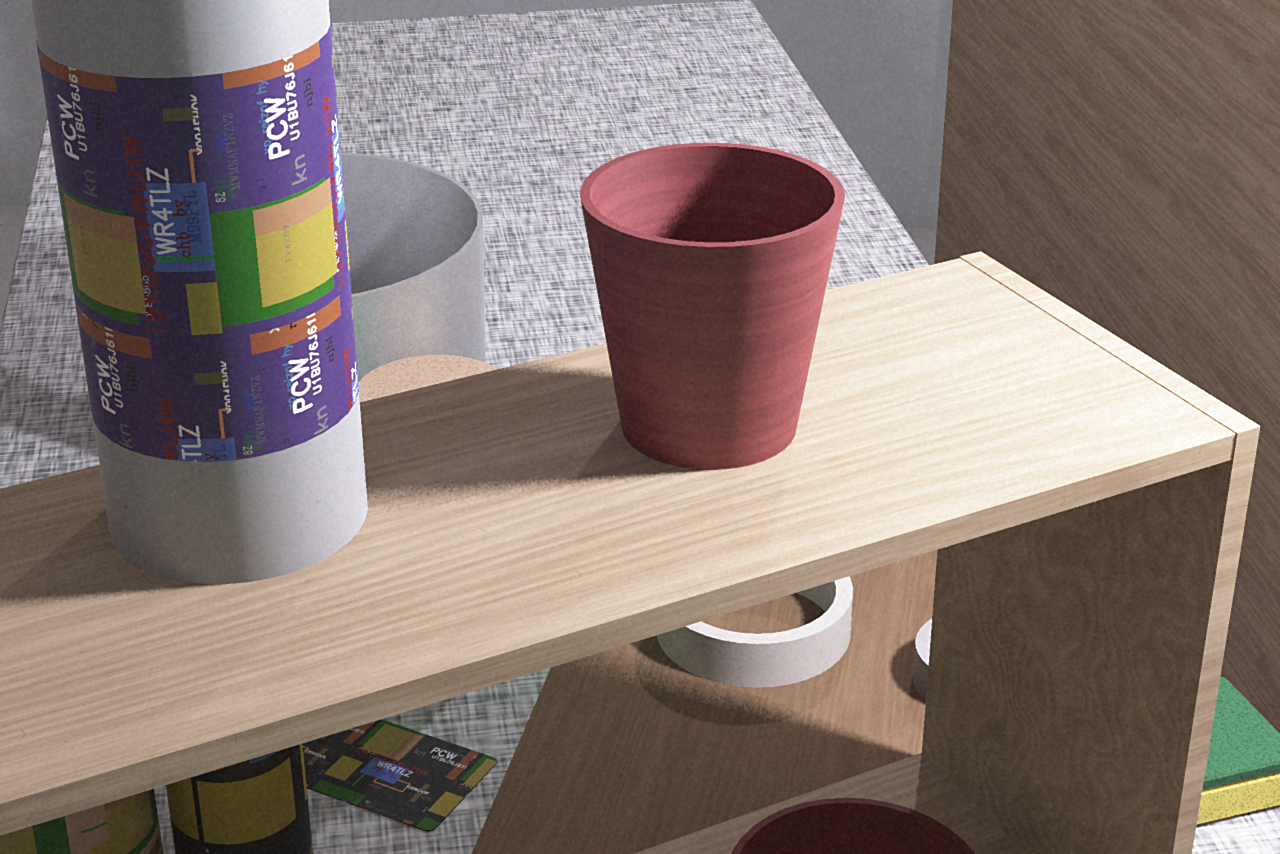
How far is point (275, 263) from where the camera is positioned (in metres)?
0.560

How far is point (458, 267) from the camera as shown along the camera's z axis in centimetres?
109.4

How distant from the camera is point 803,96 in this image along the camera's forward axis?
1617 millimetres

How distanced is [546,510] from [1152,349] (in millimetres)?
932

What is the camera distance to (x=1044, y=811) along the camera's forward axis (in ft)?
2.709

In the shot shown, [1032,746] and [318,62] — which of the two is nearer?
[318,62]

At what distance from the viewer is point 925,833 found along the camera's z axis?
32.21 inches

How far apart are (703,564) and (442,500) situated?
8.5 cm

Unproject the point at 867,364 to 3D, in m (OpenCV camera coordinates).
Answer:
(0.077, -0.021, 0.715)

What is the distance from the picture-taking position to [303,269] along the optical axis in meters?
0.567

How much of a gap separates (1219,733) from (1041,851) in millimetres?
106

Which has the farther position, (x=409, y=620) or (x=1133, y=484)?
(x=1133, y=484)

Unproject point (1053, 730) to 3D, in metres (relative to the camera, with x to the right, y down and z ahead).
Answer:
(0.157, 0.115, 0.807)

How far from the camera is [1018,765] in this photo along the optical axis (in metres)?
0.835

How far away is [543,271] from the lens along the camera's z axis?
1345 millimetres

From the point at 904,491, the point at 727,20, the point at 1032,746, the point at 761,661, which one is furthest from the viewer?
the point at 727,20

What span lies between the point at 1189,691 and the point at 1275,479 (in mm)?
613
